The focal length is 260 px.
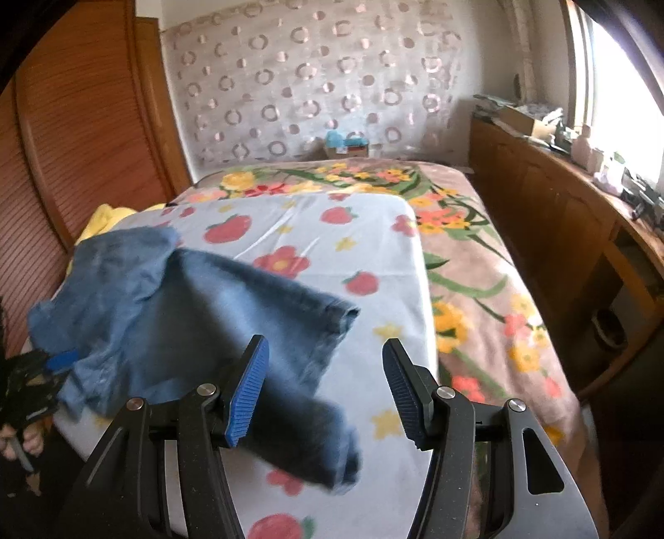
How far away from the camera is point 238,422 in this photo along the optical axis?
0.068 meters

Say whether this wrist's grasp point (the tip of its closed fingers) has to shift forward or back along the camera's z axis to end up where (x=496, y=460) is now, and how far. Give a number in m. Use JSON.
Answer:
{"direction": "back", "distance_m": 0.079}

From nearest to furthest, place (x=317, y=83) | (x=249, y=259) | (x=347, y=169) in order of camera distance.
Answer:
(x=249, y=259)
(x=347, y=169)
(x=317, y=83)

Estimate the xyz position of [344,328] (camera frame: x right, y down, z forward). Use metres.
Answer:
(0.016, 0.046, 0.210)

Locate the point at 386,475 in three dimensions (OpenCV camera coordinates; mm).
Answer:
(40, 131, 124)

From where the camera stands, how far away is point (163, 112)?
149.9cm

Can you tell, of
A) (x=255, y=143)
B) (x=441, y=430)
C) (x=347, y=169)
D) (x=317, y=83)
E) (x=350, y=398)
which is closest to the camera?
(x=441, y=430)

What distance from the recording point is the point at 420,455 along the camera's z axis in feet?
0.427

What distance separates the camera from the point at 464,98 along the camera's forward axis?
1390 mm

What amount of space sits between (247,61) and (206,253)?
6.500ft

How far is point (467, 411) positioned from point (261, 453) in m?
0.133

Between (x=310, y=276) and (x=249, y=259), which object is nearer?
(x=310, y=276)

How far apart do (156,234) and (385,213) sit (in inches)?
12.75

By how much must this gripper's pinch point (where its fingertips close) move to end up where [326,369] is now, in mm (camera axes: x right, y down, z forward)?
(0, 38, 62)

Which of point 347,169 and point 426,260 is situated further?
point 347,169

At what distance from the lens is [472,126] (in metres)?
1.502

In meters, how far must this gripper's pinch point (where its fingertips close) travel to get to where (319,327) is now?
0.086

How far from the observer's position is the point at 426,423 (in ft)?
0.210

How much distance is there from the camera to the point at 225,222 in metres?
0.387

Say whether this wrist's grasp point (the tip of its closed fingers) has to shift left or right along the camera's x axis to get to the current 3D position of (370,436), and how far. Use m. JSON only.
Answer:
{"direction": "right", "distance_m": 0.030}

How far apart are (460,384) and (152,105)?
1701mm

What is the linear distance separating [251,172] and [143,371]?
1334 millimetres

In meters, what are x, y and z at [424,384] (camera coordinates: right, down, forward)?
(0.035, 0.039, 0.079)

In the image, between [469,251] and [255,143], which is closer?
[469,251]

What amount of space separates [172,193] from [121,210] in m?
0.632

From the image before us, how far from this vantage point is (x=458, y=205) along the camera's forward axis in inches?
34.73

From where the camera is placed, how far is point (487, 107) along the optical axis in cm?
125.7
